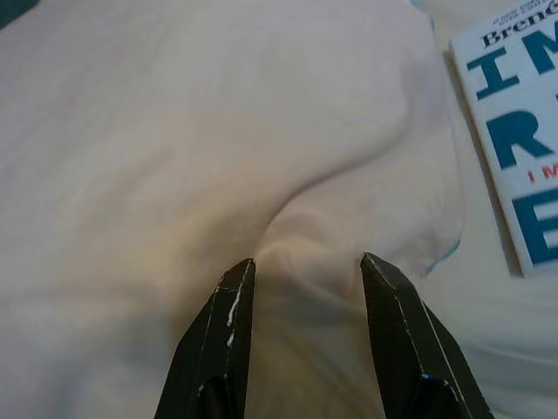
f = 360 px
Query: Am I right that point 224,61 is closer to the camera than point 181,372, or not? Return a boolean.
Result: False
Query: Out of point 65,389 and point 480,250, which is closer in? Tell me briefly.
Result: Should be point 65,389.
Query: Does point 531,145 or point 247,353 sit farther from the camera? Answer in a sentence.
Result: I'd go with point 531,145.
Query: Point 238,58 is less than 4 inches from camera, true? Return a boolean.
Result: False
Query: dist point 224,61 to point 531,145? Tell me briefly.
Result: About 7.4 inches, straight-line.
